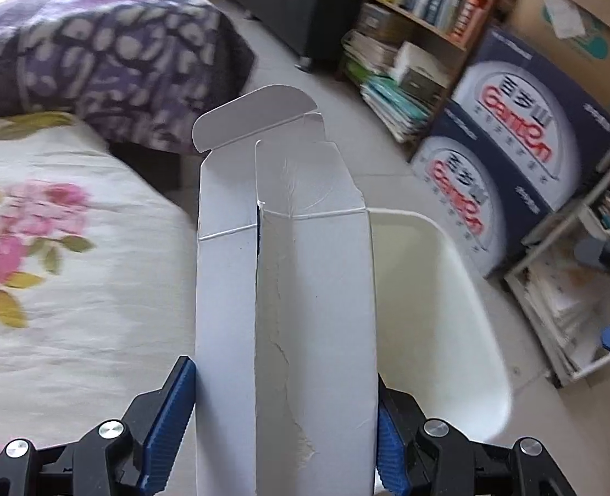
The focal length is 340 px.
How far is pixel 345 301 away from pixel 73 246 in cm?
20.8

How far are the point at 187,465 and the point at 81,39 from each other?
48.0 centimetres

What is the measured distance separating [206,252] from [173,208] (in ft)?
0.497

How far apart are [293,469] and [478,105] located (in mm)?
787

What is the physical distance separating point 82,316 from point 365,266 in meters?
0.180

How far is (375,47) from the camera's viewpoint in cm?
90.5

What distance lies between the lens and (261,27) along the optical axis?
137.5 cm

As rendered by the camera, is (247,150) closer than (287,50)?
Yes

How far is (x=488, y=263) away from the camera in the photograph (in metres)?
0.686

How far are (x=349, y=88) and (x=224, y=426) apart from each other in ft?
3.941

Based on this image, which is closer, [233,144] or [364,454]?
[364,454]

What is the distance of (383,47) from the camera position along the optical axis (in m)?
0.887

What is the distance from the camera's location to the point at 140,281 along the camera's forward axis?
20.6cm

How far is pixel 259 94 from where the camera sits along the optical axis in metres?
0.129

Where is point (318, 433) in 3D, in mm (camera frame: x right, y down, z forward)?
(5, 54, 89)

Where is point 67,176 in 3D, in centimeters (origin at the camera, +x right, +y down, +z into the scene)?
(-21.0, -7.0, 24.5)

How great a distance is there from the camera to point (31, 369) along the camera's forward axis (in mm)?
147

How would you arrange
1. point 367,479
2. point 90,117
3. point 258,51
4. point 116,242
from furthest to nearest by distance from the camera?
point 258,51 > point 90,117 > point 116,242 > point 367,479

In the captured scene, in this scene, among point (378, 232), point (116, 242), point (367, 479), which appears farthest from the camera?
point (378, 232)

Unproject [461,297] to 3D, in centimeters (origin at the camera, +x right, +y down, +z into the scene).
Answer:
(14.9, 4.4, 29.4)

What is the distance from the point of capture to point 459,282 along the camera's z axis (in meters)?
0.298

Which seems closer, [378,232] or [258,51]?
[378,232]

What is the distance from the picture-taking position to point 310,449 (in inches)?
3.47
